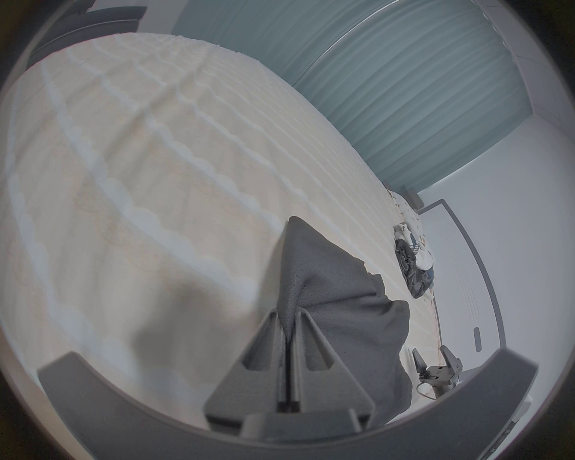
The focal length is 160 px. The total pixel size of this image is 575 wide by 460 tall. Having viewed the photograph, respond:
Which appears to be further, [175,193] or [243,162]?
[243,162]

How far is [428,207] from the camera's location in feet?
4.000

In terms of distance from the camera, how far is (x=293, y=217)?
0.180m

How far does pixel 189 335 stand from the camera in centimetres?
7.1

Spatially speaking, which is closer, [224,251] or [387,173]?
[224,251]

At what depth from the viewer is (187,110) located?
0.144 m

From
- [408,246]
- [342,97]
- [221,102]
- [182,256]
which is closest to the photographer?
[182,256]

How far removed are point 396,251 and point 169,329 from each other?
60.8 cm

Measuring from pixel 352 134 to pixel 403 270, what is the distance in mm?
1352

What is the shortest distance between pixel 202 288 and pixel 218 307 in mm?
16

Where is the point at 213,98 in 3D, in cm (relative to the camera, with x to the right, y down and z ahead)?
(-12.0, -21.5, 19.1)

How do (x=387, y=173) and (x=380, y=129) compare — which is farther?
(x=387, y=173)

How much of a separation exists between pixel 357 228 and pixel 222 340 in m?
0.307

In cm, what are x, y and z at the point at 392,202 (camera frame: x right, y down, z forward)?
(81.3, -20.9, 104.4)

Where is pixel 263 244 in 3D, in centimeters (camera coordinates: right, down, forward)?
(-2.1, 1.3, 14.0)

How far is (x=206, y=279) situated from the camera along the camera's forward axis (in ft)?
0.311

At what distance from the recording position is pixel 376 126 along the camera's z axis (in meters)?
1.142

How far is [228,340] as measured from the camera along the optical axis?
0.084 m

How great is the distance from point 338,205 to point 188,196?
25.8 cm

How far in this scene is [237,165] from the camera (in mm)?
162

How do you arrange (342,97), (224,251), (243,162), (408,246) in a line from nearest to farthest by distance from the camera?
(224,251), (243,162), (408,246), (342,97)

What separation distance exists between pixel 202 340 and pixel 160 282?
4.3cm

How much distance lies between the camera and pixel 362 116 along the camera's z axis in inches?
43.93
